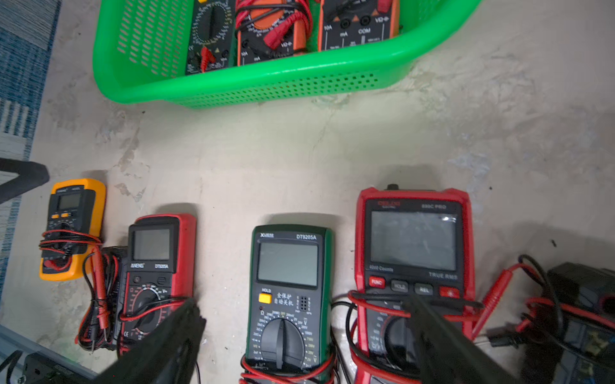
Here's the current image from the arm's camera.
end effector to the green multimeter located at (x=288, y=300) axial: 7.8 centimeters
fingertip-to-green multimeter located at (x=288, y=300) lateral offset: 1.6 centimeters left
